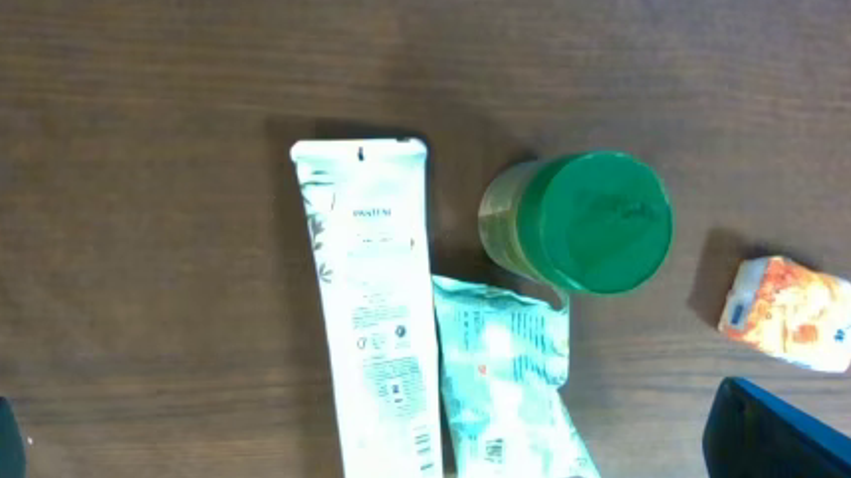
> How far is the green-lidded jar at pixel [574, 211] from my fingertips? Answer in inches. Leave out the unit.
8.7
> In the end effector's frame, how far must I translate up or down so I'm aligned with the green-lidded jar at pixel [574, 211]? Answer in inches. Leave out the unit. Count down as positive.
2.3
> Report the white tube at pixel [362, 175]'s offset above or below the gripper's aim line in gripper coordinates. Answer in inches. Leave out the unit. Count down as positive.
2.5
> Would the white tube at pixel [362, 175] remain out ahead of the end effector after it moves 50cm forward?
No.
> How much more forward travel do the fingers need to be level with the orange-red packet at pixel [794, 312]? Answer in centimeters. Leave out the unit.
23.1
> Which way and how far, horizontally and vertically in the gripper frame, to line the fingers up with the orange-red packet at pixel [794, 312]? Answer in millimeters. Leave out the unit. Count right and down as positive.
[255, 145]
